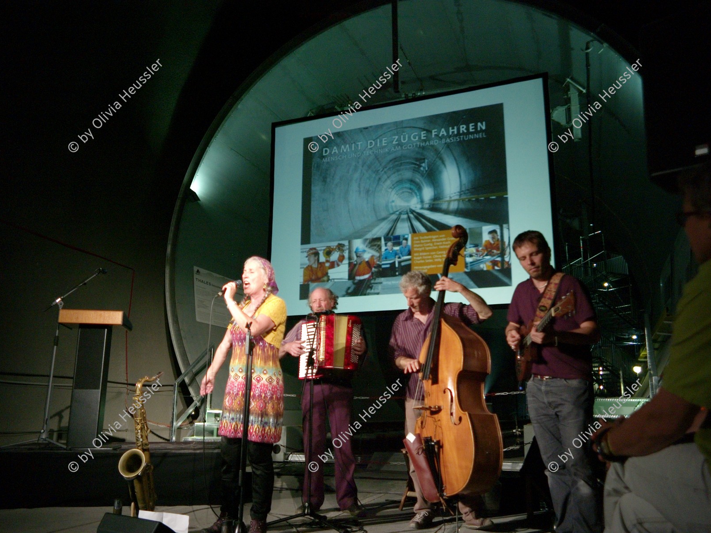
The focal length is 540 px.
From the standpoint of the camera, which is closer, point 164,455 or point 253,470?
point 253,470

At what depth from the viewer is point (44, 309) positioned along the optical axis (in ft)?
16.8

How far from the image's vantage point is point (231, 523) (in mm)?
3208

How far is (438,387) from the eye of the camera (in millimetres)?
3291

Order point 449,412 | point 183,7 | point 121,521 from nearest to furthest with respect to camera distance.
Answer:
point 121,521 → point 449,412 → point 183,7

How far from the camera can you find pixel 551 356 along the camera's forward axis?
3.02 meters

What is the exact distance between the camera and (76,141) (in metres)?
5.44

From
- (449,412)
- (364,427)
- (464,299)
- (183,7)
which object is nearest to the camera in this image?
(449,412)

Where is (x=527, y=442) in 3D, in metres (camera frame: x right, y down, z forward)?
(1.30, 1.33, 4.09)

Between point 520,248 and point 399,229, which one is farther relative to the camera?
point 399,229

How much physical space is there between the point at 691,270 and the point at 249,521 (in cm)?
370

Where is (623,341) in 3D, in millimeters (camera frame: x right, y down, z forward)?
(4803, 1350, 9690)

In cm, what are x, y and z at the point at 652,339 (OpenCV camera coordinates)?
(315, 77, 573)

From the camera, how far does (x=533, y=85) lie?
5.31m

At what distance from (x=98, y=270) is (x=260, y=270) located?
2897mm

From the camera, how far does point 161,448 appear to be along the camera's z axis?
14.8 feet

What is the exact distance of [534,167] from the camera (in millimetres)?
5166

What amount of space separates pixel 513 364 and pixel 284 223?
490 centimetres

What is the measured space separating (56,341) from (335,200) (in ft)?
10.1

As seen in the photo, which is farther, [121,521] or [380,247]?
[380,247]

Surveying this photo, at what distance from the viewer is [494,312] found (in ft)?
27.9

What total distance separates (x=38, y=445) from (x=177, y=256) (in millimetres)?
2734

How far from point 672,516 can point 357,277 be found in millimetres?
4536
